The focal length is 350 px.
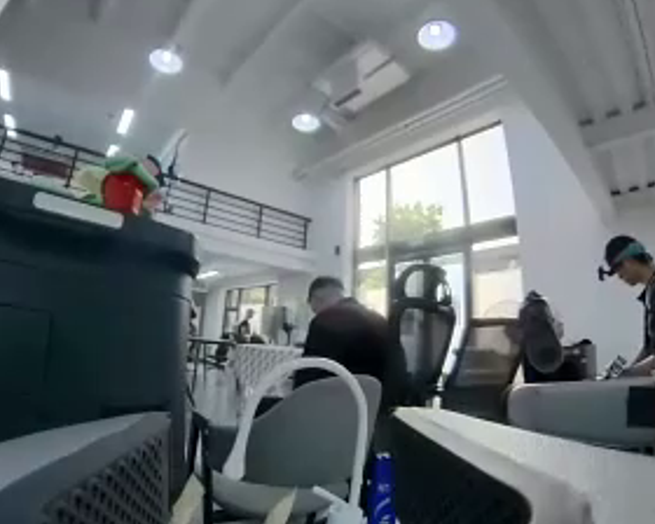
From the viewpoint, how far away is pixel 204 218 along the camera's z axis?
630.0cm

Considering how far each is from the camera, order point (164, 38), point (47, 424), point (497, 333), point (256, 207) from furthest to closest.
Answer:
point (256, 207) → point (164, 38) → point (497, 333) → point (47, 424)

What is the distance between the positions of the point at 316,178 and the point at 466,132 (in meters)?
3.36

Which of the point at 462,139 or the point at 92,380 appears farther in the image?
the point at 462,139

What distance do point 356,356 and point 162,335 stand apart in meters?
0.90

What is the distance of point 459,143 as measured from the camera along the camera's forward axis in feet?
19.18

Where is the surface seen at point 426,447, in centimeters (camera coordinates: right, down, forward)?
(2.3, 4.3, 7.7)

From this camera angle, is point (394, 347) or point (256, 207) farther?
point (256, 207)

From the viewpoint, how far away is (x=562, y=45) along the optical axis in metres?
1.84

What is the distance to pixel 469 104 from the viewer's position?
5.15 m

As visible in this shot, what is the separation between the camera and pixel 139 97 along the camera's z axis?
17.293ft

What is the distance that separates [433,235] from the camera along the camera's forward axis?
19.990 ft

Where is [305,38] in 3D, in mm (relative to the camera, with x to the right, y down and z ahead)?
(-303, -3622, 5073)

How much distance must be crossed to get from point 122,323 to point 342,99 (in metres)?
5.84

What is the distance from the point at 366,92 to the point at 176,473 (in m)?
6.42

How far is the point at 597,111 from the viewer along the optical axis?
7.955 ft

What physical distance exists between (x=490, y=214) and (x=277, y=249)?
4108 millimetres

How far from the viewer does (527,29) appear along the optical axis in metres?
1.65

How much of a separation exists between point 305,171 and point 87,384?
7.23 metres

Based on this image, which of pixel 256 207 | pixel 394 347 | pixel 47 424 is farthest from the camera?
pixel 256 207

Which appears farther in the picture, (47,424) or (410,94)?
(410,94)

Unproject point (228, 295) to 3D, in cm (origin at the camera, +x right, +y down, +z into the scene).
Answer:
(-206.4, 72.9, 717.6)

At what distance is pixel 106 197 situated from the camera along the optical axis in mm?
495
